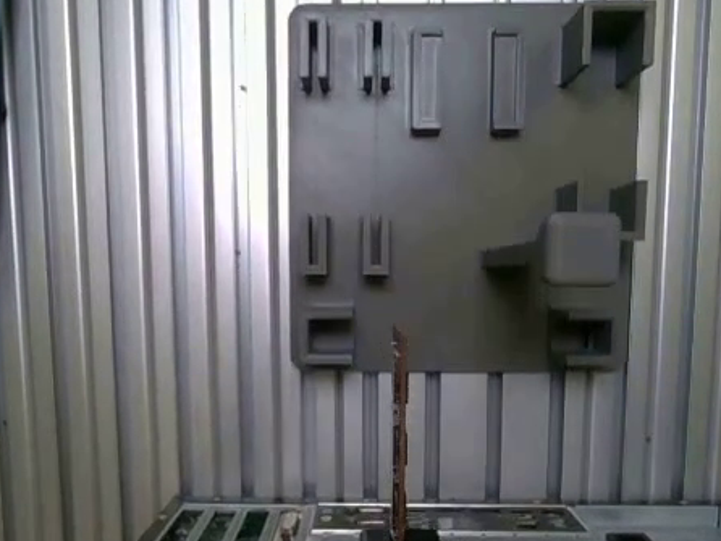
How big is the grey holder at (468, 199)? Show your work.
Physical size ≈ 21.4 cm
Opposite edges: (471, 5), (471, 370)
Size in pixels = 370 − 5 = 365 px
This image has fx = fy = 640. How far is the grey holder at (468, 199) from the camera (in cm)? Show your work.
Depth = focal length × physical size / size in pixels = 640 × 21.4 / 365 = 37.5 cm
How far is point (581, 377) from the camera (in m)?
0.400
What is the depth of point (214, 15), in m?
0.378
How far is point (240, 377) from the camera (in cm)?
40.2
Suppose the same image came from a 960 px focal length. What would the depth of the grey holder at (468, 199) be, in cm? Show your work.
Depth = focal length × physical size / size in pixels = 960 × 21.4 / 365 = 56.3 cm
